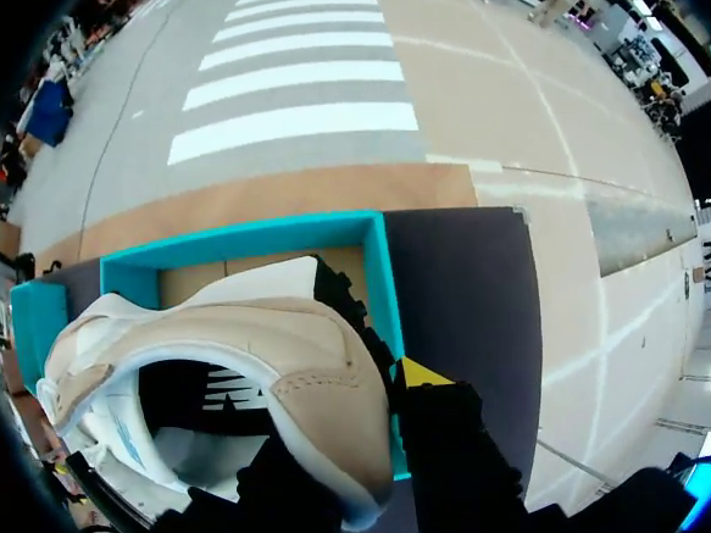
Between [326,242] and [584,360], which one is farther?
[584,360]

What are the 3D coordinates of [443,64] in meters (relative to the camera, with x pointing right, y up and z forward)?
(0.601, 1.496, 1.373)

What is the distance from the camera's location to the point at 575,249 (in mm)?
1266

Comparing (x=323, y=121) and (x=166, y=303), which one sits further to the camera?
(x=323, y=121)

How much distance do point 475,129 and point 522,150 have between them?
381mm

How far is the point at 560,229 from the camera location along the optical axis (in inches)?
50.10

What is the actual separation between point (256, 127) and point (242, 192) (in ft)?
1.383

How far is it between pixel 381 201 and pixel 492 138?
90.4cm

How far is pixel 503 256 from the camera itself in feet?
1.308

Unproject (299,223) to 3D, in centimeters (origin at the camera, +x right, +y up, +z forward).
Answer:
(-5.4, 4.0, 23.9)

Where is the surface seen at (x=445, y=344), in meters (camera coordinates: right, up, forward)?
(0.140, -0.124, 0.373)

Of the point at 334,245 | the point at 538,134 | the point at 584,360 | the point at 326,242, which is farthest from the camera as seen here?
the point at 538,134

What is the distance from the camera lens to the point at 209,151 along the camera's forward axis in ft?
3.817

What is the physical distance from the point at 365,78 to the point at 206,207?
1.194 meters

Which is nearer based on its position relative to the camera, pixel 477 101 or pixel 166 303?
pixel 166 303

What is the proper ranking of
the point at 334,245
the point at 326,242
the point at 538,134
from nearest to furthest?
the point at 326,242 → the point at 334,245 → the point at 538,134

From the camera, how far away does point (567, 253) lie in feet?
4.123

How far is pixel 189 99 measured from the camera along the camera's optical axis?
1.196m

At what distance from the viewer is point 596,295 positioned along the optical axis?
1247 millimetres

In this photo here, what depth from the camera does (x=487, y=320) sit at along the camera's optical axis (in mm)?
383

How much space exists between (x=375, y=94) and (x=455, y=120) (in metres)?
0.515

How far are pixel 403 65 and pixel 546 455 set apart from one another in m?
2.917

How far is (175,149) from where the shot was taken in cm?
115.1
